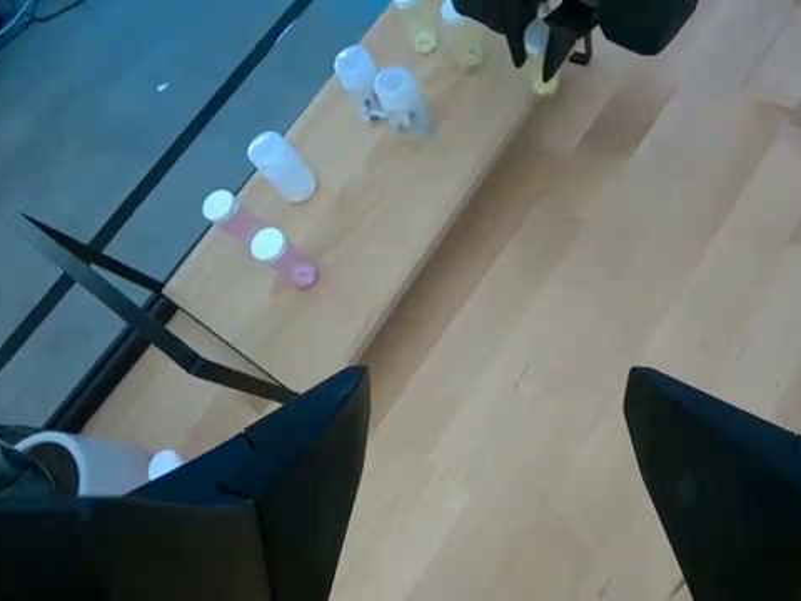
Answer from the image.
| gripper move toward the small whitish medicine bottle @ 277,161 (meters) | left 0.15, up 0.02 and forward 0.35 |
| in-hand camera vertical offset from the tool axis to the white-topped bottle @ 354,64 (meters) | up 0.09 |
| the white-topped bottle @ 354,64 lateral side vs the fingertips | left |
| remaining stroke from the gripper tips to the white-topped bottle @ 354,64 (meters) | 0.39 |
